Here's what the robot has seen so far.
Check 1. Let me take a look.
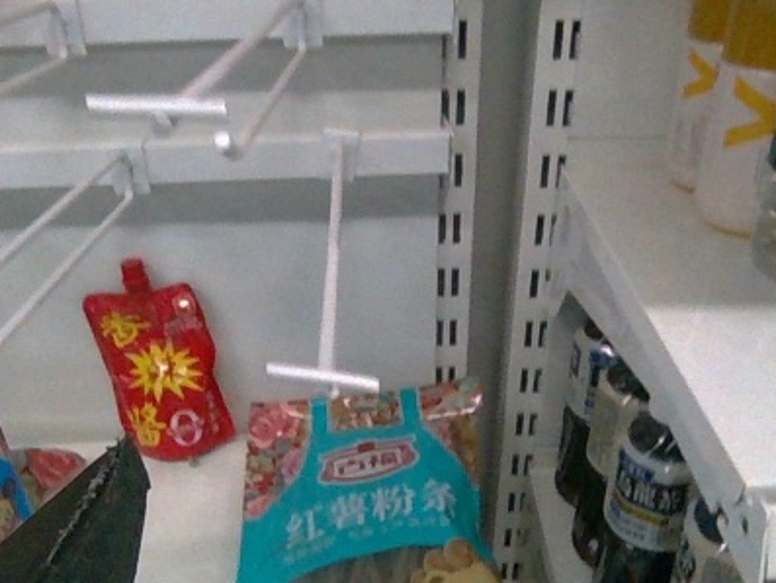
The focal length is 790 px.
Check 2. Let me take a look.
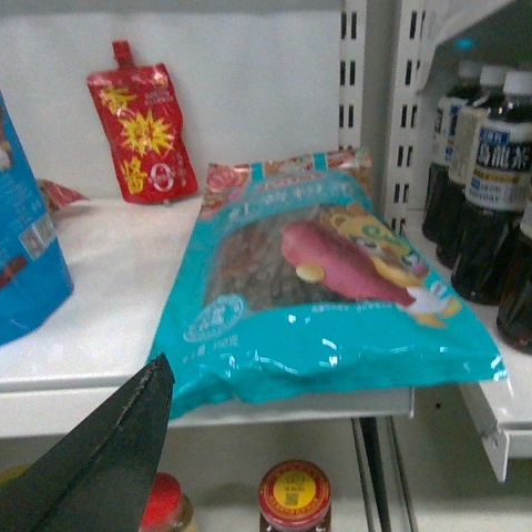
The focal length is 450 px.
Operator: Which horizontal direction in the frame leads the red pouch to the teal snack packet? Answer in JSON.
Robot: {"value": "right"}
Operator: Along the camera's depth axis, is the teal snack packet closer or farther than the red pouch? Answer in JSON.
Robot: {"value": "closer"}
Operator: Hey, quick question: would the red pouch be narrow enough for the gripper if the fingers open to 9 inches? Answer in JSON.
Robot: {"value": true}
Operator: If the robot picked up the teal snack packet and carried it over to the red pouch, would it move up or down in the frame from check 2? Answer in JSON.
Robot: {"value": "up"}
